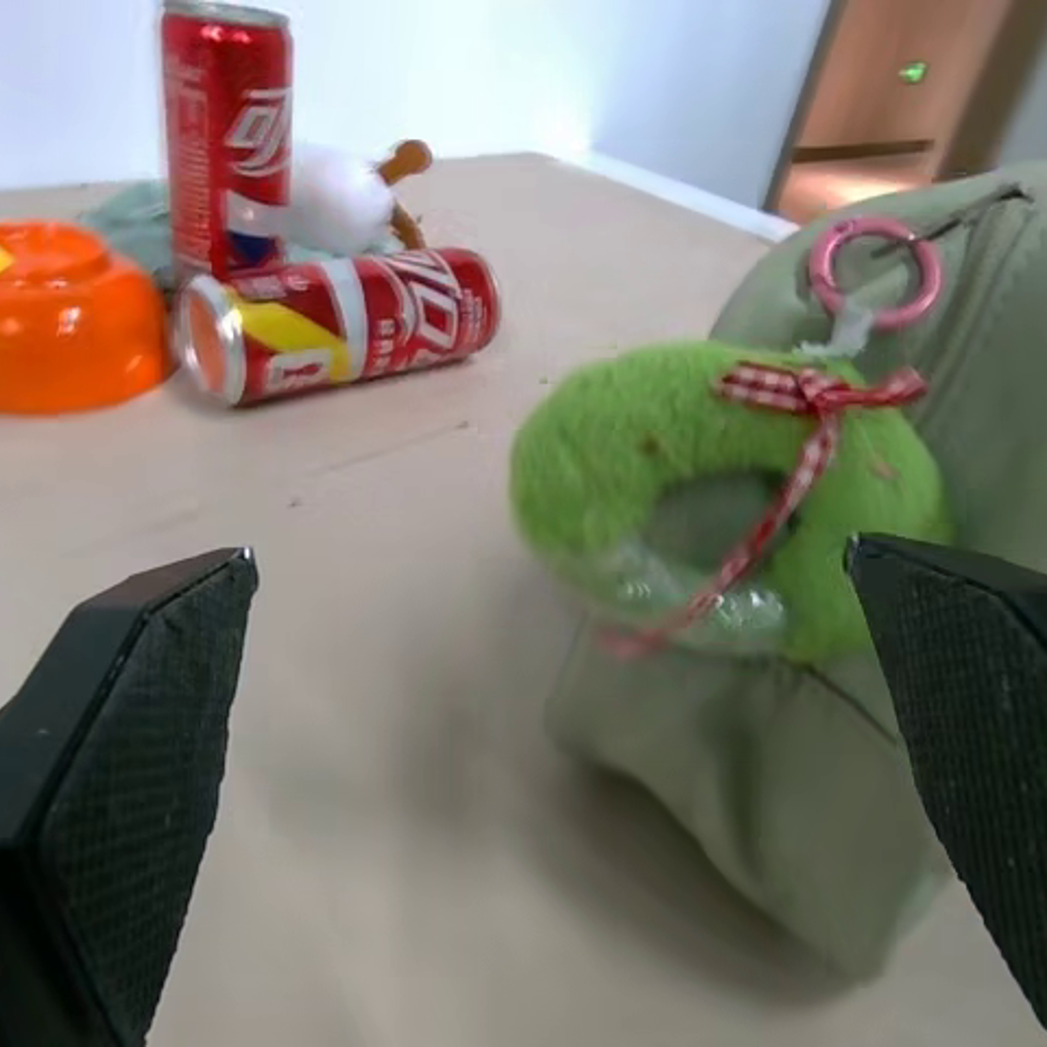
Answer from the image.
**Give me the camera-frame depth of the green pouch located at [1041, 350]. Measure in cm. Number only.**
14.9

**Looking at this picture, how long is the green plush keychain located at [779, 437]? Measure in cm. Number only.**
8.1

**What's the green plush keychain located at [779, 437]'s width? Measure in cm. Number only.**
5.7

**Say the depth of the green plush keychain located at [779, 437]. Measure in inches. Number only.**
6.1

